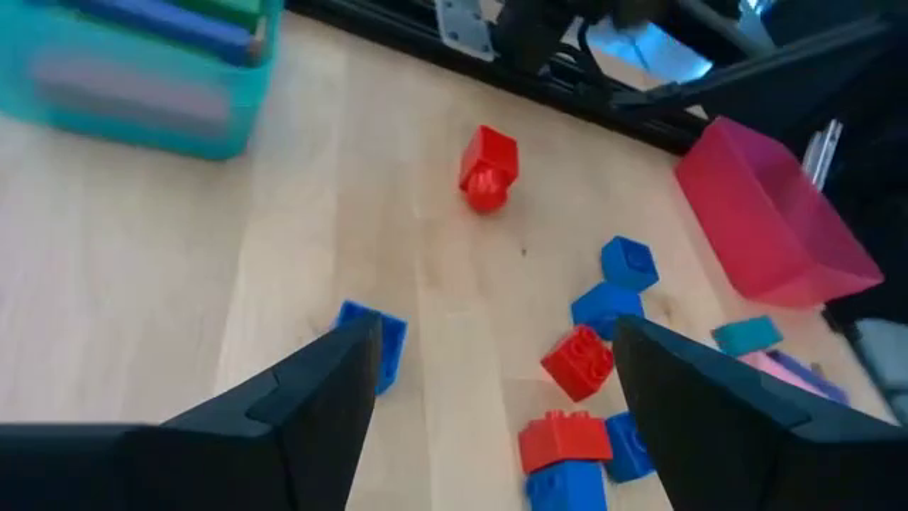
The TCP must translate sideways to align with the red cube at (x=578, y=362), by 5.7 cm right.
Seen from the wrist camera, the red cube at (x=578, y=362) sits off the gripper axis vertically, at 8.7 cm down.
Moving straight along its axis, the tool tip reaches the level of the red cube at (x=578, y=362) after 12.7 cm.
